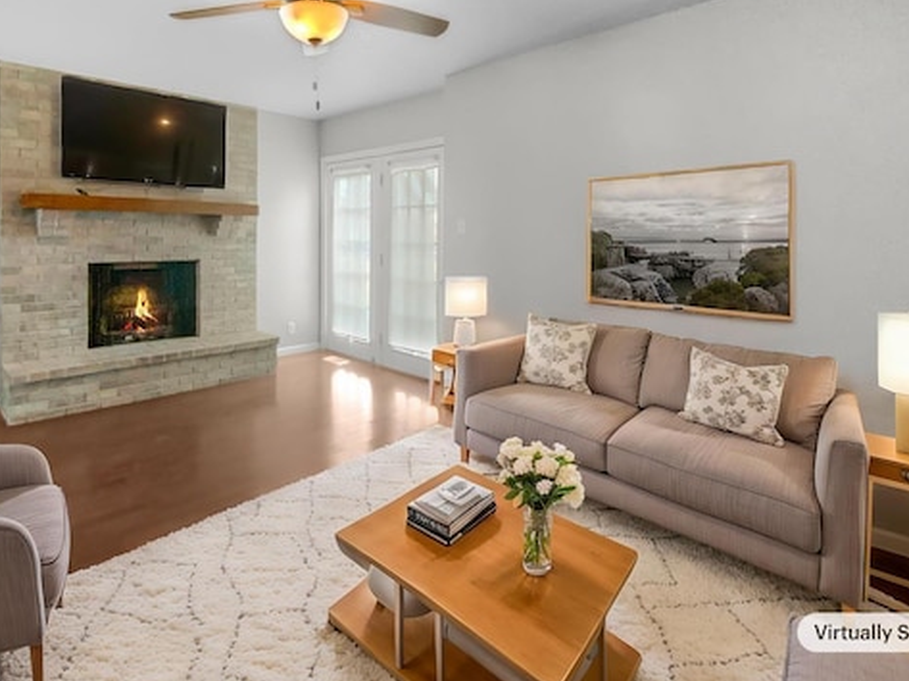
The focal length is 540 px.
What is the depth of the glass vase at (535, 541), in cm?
165.1
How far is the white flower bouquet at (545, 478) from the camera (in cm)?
162.3
